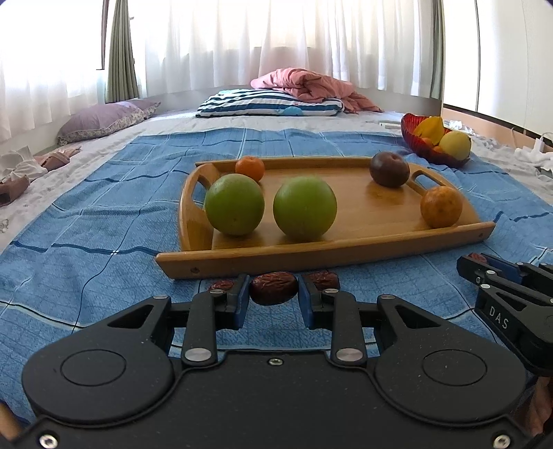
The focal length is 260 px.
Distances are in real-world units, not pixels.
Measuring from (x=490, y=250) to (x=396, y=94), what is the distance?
1762 mm

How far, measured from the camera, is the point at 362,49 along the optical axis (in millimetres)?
1430

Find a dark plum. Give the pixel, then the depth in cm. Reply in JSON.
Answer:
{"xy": [388, 169], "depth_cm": 35.1}

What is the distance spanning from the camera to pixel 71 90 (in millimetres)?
917

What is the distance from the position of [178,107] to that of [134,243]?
5.284 feet

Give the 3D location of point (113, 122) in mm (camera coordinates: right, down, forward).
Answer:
(-800, -471, 1034)

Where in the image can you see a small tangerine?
(249, 168)

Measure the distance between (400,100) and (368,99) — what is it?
0.370m

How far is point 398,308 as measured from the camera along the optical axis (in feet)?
0.283

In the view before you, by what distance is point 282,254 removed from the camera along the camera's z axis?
0.203 metres

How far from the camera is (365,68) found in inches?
58.95

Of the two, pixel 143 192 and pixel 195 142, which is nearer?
pixel 143 192

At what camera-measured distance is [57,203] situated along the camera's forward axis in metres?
0.314

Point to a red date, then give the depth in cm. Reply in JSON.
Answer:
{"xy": [273, 288], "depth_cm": 13.4}

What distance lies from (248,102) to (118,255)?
3.415 ft

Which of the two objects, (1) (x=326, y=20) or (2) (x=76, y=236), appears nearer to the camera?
(2) (x=76, y=236)

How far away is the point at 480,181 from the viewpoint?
1.431 ft

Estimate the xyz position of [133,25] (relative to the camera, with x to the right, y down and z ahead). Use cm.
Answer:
(-96.9, -131.3, 118.3)

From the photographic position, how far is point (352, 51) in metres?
1.436

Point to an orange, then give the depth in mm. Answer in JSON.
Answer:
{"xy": [441, 206], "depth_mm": 238}

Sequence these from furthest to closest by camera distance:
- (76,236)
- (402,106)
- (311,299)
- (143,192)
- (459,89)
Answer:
(402,106)
(459,89)
(143,192)
(76,236)
(311,299)
